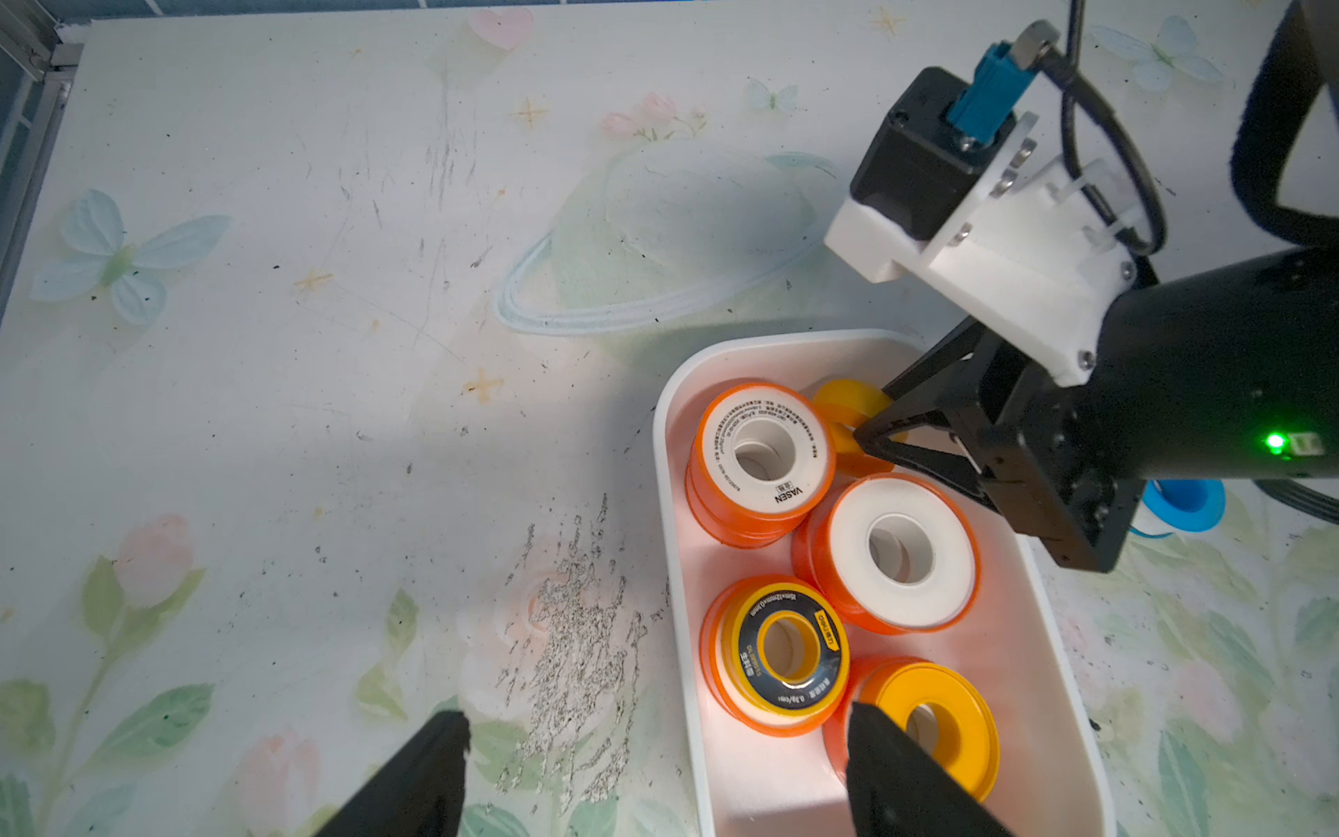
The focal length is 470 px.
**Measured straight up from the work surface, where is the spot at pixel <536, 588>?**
approximately 0.0 centimetres

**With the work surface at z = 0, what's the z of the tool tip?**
approximately 17.1 centimetres

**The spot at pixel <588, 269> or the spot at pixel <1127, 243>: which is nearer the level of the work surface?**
the spot at pixel <588, 269>

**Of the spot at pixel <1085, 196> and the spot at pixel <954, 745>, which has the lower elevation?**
the spot at pixel <954, 745>

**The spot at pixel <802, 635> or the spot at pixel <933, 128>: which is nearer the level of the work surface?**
the spot at pixel <802, 635>

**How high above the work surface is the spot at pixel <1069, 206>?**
approximately 16.6 centimetres

